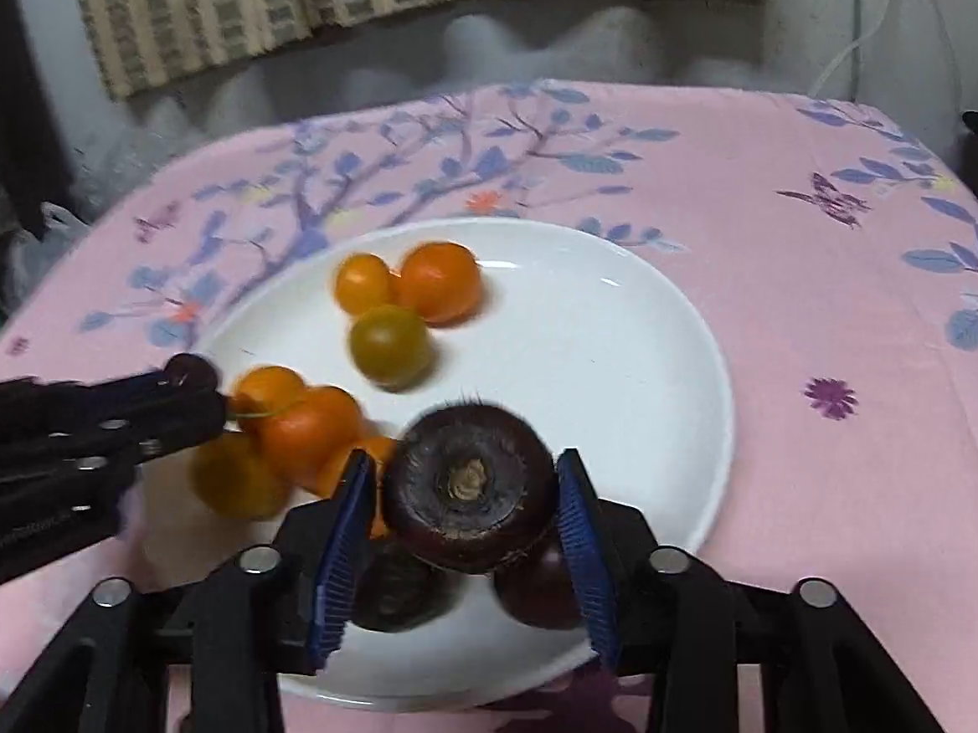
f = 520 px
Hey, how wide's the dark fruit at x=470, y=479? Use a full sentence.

Width-wise, the dark fruit at x=470, y=479 comes in at 37mm.

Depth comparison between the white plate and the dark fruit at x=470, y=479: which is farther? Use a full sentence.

Of the white plate and the dark fruit at x=470, y=479, the one with the larger depth is the white plate.

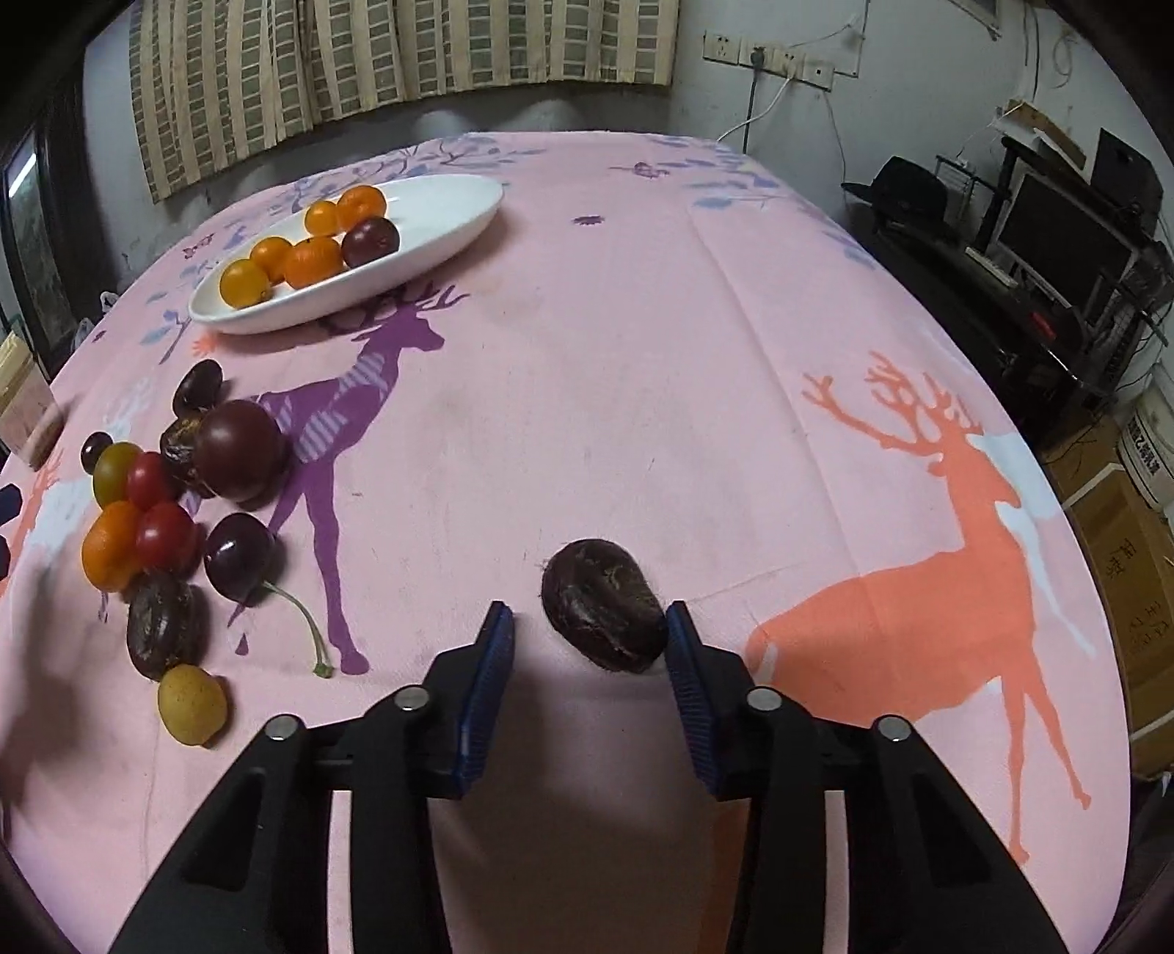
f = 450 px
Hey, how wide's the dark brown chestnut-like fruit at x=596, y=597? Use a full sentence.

Width-wise, the dark brown chestnut-like fruit at x=596, y=597 comes in at 36mm.

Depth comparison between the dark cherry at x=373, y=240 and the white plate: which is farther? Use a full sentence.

Of the dark cherry at x=373, y=240 and the white plate, the one with the larger depth is the white plate.

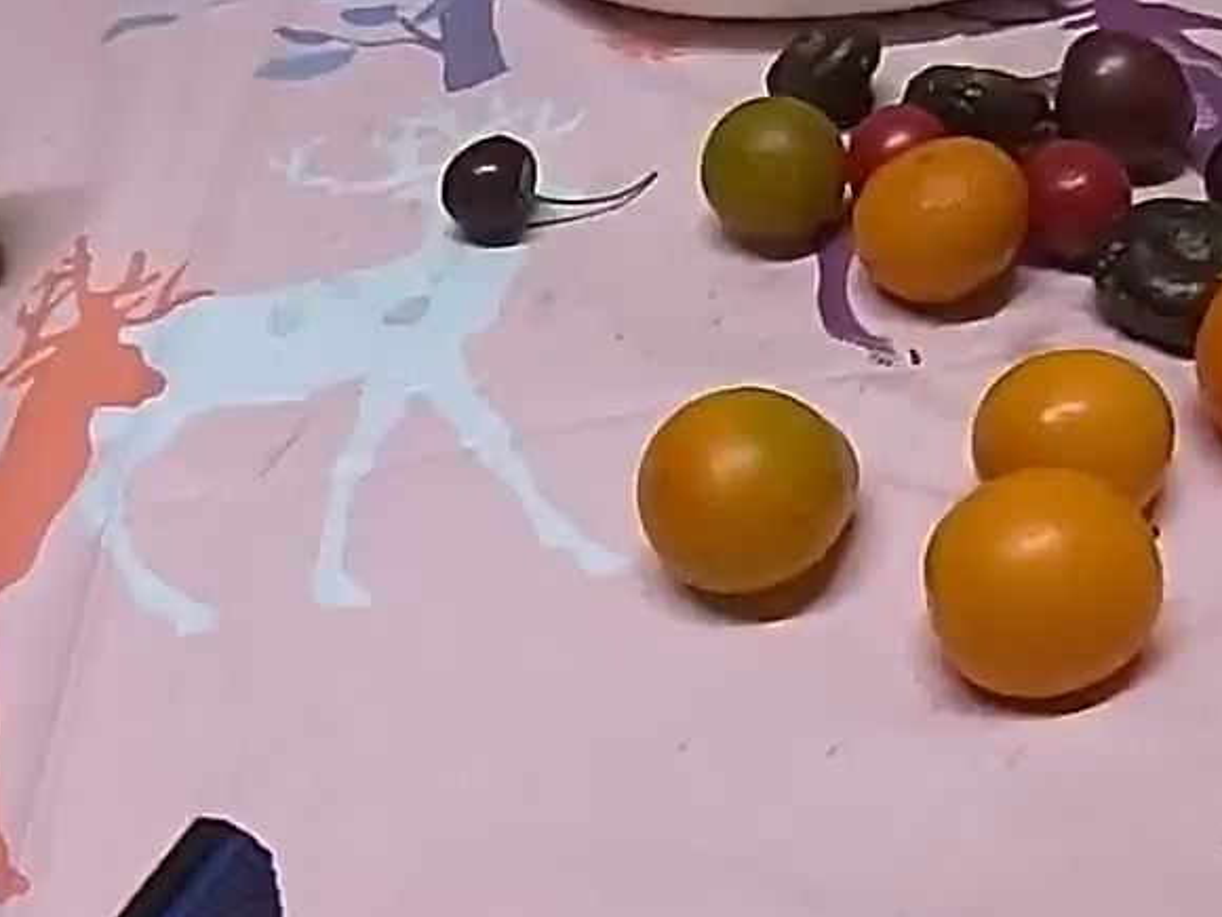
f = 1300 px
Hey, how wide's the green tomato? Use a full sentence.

Width-wise, the green tomato comes in at 36mm.

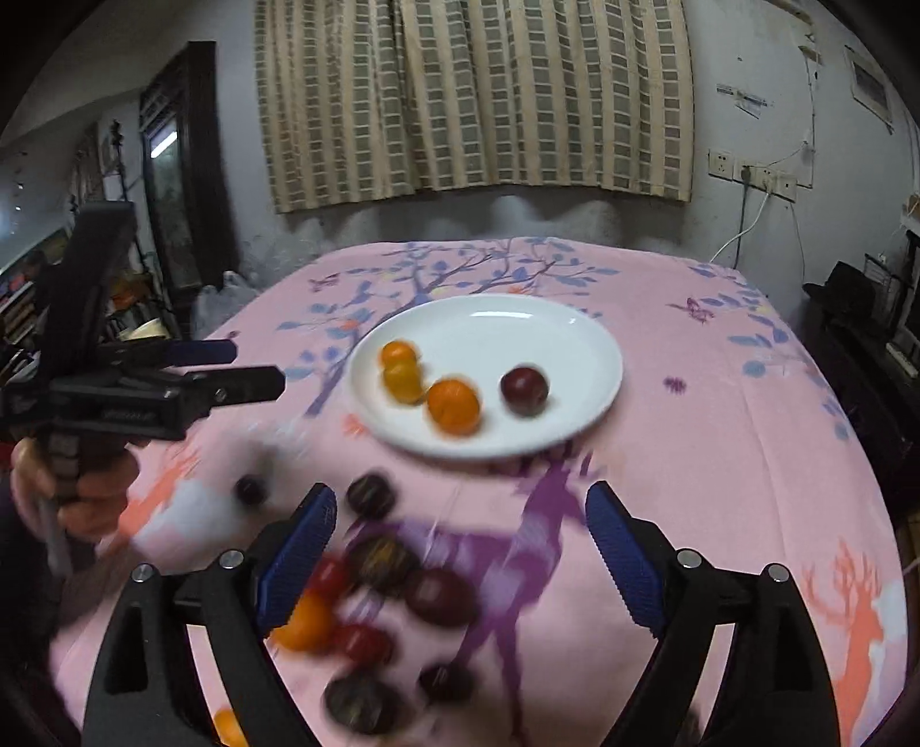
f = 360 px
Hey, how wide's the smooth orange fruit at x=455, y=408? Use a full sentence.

Width-wise, the smooth orange fruit at x=455, y=408 comes in at 39mm.

